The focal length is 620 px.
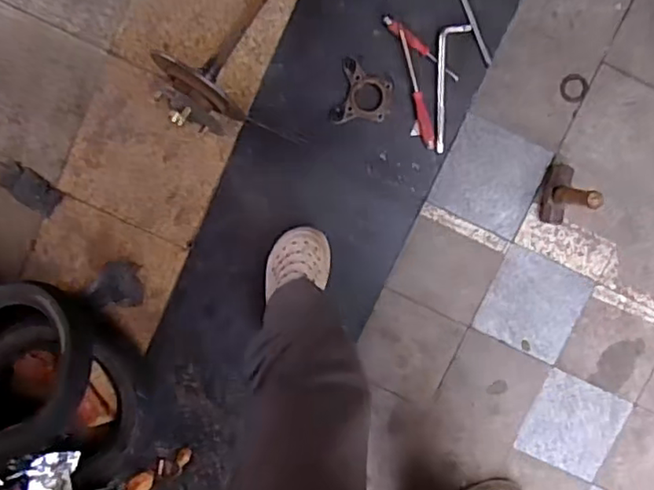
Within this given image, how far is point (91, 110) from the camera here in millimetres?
1357

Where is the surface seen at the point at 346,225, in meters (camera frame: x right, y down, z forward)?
(0.044, -0.038, 1.307)

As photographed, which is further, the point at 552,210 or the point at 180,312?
the point at 180,312

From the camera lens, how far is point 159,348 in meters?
1.361

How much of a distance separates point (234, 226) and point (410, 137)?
40.8 cm

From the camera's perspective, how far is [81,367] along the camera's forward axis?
126.5 centimetres

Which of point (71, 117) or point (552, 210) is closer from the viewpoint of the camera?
point (552, 210)

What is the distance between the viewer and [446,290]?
4.268 ft

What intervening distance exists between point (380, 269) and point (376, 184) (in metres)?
0.179

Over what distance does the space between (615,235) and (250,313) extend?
30.65 inches

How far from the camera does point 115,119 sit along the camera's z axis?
134.7 centimetres

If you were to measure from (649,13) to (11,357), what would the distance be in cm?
145.1

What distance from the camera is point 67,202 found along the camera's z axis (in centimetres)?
137.3

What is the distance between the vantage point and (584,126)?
122.9 cm

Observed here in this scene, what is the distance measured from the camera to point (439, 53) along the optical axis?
124.4cm

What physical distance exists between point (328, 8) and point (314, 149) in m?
0.277

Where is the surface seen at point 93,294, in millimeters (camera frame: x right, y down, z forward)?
(-485, 109, 1364)

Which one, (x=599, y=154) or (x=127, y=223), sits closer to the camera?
(x=599, y=154)

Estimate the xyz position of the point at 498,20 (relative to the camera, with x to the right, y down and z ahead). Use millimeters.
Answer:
(340, -438, 1230)

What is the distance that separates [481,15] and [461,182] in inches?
12.78

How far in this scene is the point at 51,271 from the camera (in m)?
1.385
